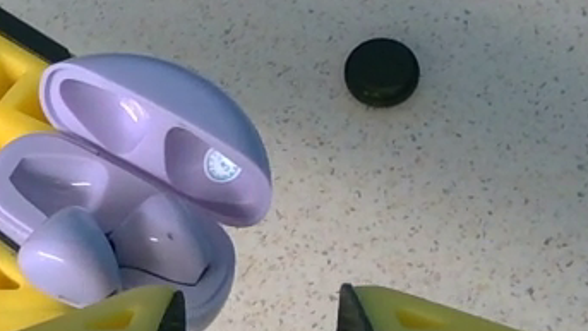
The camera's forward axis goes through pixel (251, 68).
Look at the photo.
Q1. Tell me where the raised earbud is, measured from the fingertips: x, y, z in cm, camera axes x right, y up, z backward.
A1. (-3.0, 0.6, -0.9)

